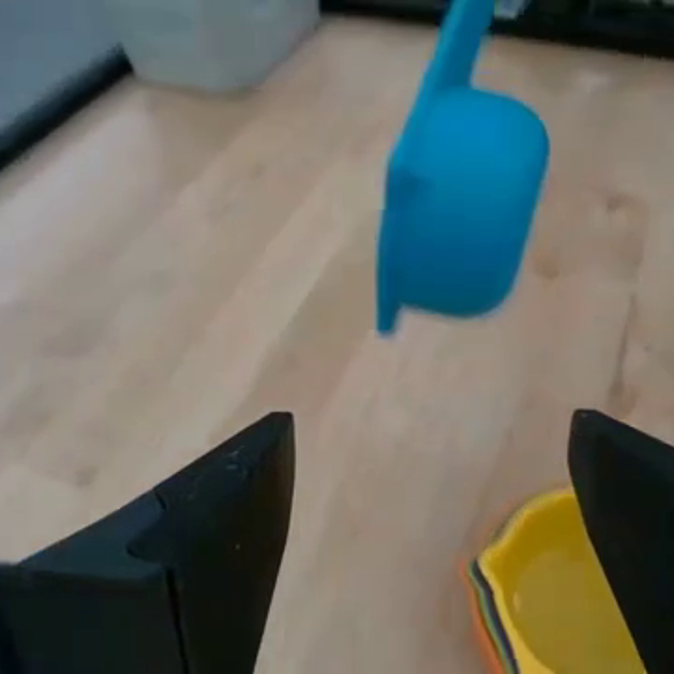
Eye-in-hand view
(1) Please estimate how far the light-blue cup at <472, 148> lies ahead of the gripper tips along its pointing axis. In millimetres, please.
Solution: Around 56 millimetres forward.
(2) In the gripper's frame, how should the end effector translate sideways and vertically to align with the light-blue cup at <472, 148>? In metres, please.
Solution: Move 0.012 metres to the right and 0.049 metres up.
